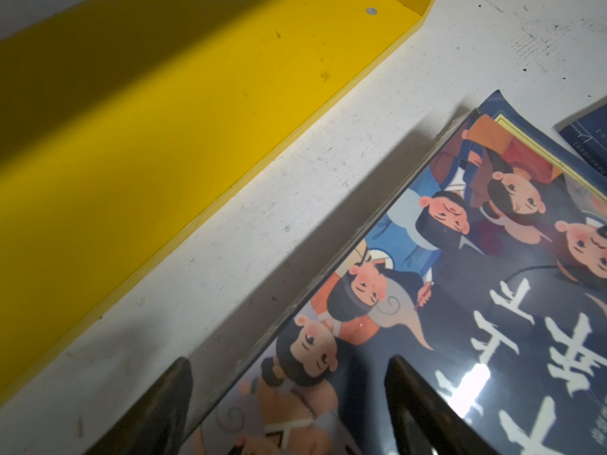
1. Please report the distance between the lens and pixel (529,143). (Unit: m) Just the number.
0.191
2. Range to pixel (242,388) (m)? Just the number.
0.102
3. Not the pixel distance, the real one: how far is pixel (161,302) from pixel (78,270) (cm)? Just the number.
4.5
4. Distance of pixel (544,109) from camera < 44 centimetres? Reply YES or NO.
YES
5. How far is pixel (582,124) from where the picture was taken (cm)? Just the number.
21.3
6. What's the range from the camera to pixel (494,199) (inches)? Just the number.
5.8
